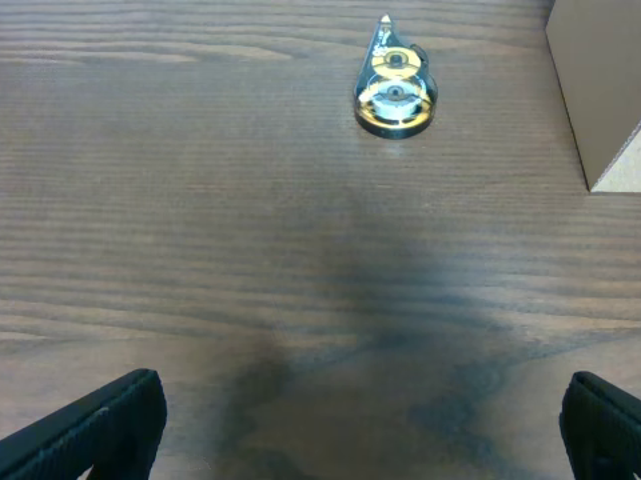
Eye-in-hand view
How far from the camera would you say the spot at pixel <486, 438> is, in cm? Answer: approximately 16.2 cm
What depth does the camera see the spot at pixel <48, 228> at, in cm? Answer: approximately 23.0 cm
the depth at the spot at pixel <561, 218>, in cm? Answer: approximately 20.5 cm
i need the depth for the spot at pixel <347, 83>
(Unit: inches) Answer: approximately 10.4 in
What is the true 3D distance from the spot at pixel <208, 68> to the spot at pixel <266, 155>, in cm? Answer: approximately 8.5 cm
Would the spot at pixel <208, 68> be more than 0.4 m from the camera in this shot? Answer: no
